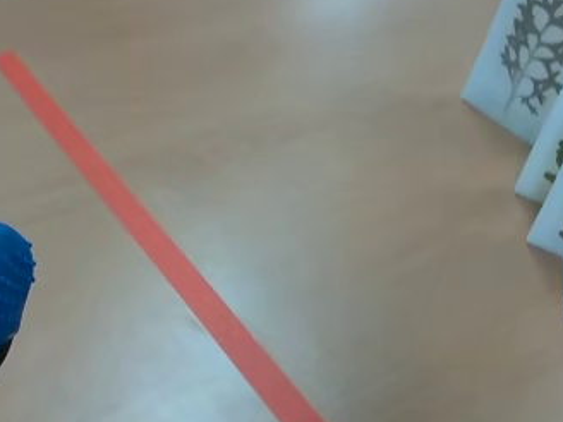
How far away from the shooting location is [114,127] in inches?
18.79

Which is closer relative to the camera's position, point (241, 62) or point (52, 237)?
point (52, 237)

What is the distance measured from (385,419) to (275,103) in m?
0.265

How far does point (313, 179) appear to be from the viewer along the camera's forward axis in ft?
1.540

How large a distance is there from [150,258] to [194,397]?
9.6cm

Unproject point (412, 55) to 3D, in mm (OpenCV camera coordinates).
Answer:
(115, -137, 602)

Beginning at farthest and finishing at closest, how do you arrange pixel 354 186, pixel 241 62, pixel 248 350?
pixel 241 62 → pixel 354 186 → pixel 248 350

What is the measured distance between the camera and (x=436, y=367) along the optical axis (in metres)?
0.376

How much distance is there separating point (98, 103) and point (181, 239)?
146 millimetres

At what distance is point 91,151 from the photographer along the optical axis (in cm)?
45.6

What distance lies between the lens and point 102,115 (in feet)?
1.590

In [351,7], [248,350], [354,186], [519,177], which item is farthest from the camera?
[351,7]

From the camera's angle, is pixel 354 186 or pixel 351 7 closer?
pixel 354 186

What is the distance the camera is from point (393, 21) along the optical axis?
2.103ft

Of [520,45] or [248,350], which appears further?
[520,45]

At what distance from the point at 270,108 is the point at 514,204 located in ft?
0.627

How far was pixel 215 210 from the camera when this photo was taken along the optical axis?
0.435 metres

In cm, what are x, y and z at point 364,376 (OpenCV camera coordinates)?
(4.4, 8.9, 36.5)

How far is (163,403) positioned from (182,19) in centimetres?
36.9

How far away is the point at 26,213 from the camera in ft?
1.341

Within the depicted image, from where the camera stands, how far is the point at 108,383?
0.338 m

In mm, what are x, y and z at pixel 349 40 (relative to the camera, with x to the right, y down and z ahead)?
(59, -151, 604)

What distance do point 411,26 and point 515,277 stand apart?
0.976 feet
